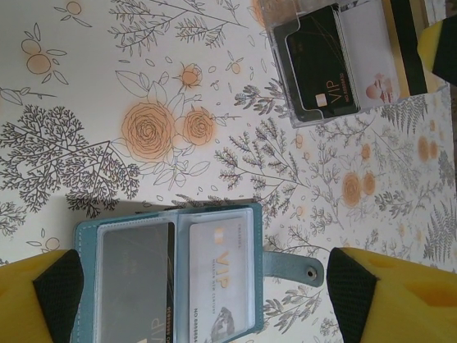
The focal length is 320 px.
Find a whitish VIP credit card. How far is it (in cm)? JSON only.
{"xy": [217, 242], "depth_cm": 23.3}
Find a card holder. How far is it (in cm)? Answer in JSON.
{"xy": [172, 276], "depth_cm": 21.1}
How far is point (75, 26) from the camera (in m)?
0.194
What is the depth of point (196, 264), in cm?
22.1
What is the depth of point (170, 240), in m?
0.212
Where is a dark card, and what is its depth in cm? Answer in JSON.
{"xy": [316, 47], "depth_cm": 27.6}
